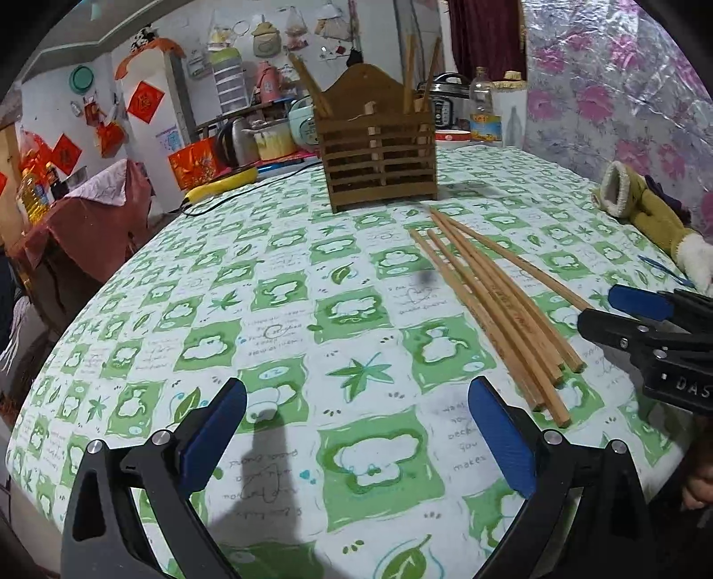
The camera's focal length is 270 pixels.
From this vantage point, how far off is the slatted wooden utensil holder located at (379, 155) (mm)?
Depth: 294 mm.
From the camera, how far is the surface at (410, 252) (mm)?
Approximately 224 mm.
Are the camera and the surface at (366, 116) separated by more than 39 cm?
No.
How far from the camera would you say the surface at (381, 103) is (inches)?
Around 11.7 in.
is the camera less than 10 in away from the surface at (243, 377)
Yes.
